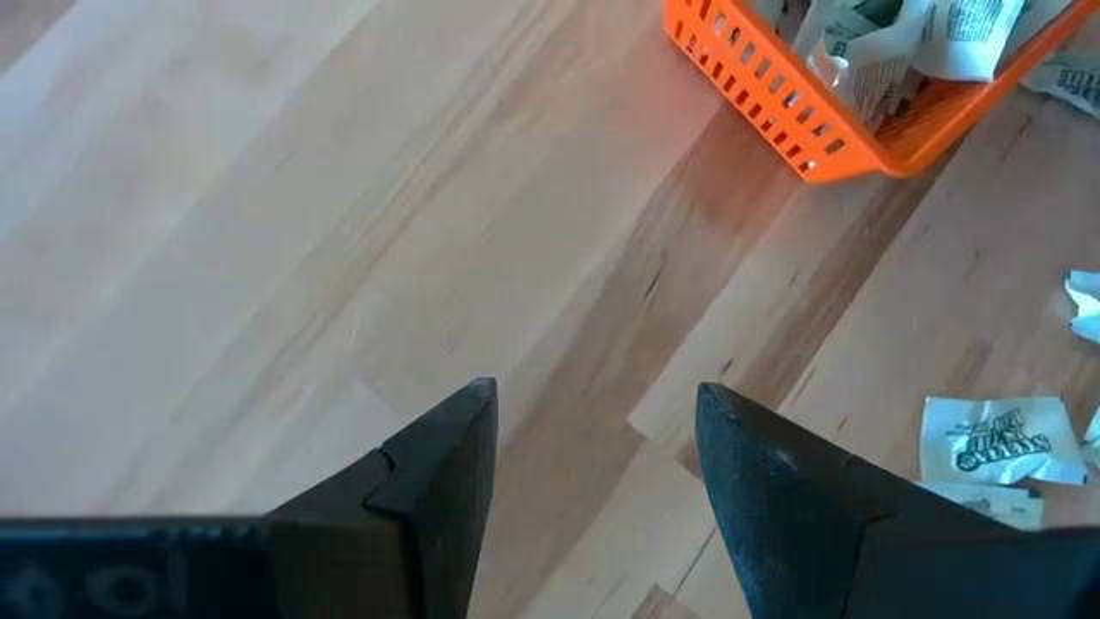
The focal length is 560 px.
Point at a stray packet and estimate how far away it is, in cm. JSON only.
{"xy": [994, 441], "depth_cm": 21.2}
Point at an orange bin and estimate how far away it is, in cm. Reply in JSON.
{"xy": [739, 52], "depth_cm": 18.5}
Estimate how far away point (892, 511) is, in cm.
6.1
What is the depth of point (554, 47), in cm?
22.5
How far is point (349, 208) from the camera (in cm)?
21.4
